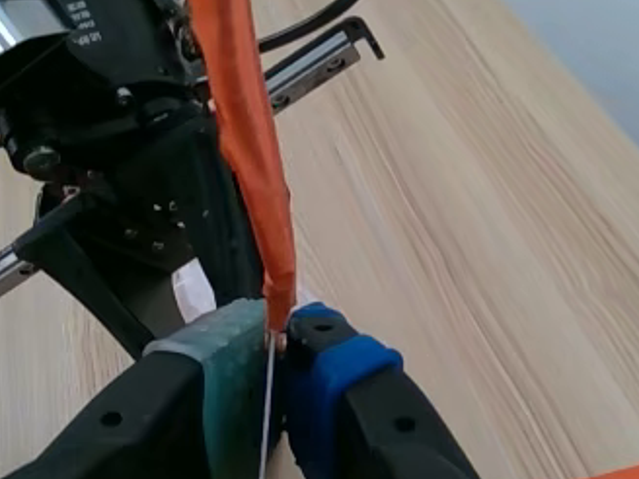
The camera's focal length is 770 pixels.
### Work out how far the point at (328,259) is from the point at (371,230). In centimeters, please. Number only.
4.5

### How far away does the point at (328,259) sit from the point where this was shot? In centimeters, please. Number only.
55.6

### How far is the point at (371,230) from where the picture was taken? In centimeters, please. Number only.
57.9

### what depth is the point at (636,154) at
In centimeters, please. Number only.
64.6

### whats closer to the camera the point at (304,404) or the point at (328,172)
point at (304,404)

